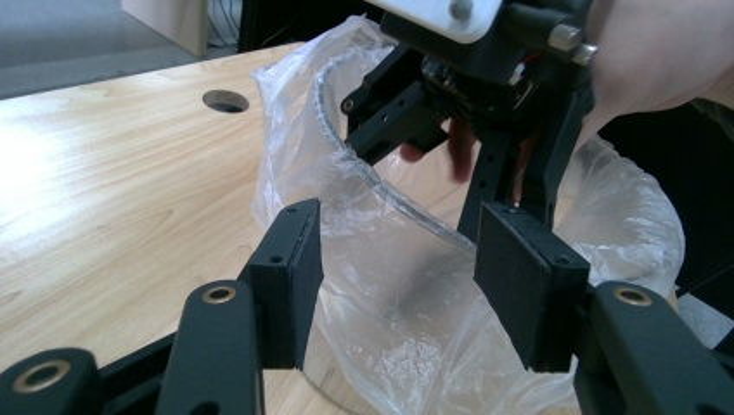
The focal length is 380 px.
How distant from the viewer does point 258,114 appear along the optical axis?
1.358 feet

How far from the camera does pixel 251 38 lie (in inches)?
57.68

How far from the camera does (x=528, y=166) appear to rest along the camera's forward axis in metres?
0.143

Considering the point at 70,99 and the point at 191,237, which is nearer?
the point at 191,237

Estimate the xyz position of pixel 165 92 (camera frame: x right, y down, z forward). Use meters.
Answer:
(-0.212, -0.121, 0.393)

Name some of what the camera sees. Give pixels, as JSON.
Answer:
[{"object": "plastic bag", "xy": [407, 293]}]

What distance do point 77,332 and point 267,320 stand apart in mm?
194

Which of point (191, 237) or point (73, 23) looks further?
point (73, 23)

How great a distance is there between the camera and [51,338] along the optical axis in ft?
0.651

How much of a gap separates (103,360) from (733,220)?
1.251 meters

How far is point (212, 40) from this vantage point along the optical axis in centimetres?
190.9

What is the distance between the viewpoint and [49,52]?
148.9 cm

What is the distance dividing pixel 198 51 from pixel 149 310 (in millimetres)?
1932

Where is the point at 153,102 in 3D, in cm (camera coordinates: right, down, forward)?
(-21.4, -10.5, 37.3)

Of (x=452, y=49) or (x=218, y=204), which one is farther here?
(x=218, y=204)

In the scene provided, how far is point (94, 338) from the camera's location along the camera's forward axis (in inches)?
8.04

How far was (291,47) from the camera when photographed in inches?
22.69
